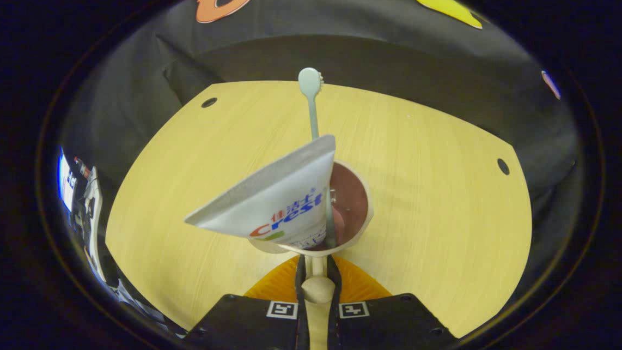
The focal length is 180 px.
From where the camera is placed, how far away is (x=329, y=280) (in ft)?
0.31

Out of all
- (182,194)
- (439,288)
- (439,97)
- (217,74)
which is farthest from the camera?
(217,74)

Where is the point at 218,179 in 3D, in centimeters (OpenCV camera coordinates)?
(-14.3, 0.7, 24.4)

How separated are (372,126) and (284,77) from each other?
0.32 m

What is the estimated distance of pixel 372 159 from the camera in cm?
24.8

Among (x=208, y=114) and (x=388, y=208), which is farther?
(x=208, y=114)

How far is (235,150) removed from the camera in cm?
27.7

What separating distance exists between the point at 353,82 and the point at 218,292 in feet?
1.76

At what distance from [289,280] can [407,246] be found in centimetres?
15.3

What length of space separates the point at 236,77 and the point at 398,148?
55.5 cm

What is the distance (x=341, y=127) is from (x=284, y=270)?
0.853 feet

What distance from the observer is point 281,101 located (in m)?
0.35

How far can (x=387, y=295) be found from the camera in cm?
7.0

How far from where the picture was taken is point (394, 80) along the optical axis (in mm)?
324

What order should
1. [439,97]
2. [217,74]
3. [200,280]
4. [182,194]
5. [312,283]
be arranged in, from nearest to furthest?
[312,283], [200,280], [182,194], [439,97], [217,74]

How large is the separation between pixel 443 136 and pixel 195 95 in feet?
3.02

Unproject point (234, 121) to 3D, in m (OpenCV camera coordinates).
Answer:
(-0.160, -0.127, 0.327)

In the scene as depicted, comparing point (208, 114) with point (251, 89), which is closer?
point (208, 114)

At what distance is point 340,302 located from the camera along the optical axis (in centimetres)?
6.6

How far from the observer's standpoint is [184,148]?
298mm

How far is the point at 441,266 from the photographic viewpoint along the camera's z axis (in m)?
0.15

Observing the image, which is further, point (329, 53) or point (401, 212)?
point (329, 53)

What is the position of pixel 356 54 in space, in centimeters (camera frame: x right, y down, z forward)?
(9.7, -31.0, 29.7)
